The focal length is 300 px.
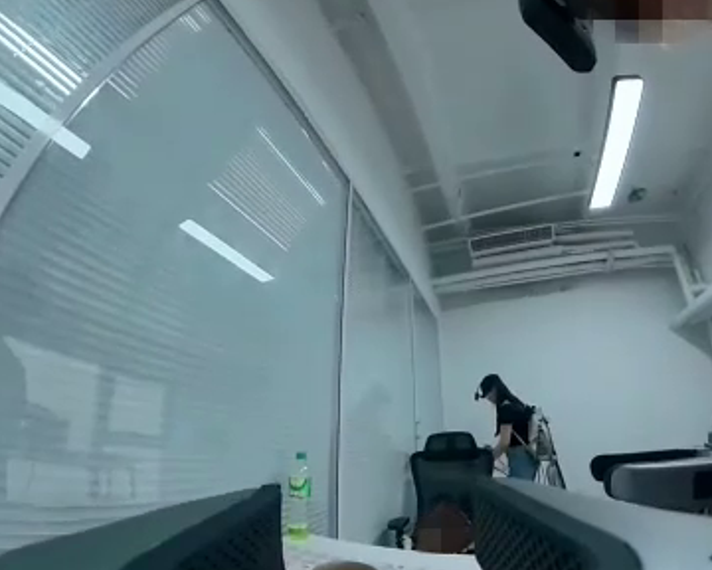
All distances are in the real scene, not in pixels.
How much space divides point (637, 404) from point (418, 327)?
254.5cm

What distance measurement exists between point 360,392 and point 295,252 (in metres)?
0.697

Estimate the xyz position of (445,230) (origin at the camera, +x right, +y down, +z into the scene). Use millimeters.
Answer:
(1078, -675, 3523)

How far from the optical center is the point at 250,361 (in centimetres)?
76.6

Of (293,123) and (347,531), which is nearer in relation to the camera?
(347,531)

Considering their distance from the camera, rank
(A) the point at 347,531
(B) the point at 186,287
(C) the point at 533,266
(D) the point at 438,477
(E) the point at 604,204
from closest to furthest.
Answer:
(B) the point at 186,287
(A) the point at 347,531
(D) the point at 438,477
(E) the point at 604,204
(C) the point at 533,266

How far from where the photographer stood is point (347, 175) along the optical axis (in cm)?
162.6

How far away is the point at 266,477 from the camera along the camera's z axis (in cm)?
70.1

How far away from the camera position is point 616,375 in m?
2.436

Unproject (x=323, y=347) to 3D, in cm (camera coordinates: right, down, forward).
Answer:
(-12.6, 23.6, 111.0)

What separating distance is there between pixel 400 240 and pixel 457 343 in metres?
1.638

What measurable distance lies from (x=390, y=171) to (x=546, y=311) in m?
2.377

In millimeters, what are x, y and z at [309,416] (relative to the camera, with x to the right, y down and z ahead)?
(-163, 444, 941)

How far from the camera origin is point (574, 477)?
212.7 centimetres

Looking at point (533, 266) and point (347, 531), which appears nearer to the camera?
point (347, 531)

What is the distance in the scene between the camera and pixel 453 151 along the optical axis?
2.621 meters

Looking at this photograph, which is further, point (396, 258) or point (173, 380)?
point (396, 258)

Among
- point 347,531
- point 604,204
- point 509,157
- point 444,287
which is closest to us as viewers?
point 347,531

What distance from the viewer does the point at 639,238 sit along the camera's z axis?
8.976 feet

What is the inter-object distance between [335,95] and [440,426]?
116.83 inches

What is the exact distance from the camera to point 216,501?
0.210ft

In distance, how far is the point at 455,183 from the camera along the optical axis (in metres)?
2.869

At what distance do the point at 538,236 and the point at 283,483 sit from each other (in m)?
3.127
